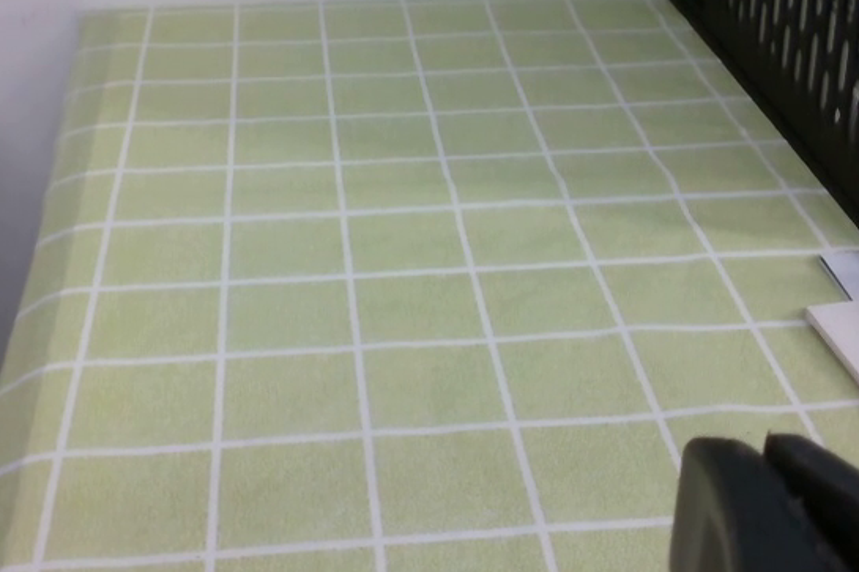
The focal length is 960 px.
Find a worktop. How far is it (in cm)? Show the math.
Pixel: (353, 270)
Edges: (19, 312), (795, 312)
Size in pixels = 795 - 19 = 776 px
True size ≈ 28.1 cm
Distance from the camera = focal length · true size / size in pixels = 960 · 28.1 / 776 = 34.8 cm
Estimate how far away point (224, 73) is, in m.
0.489
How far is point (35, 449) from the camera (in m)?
0.295
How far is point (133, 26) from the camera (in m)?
0.529
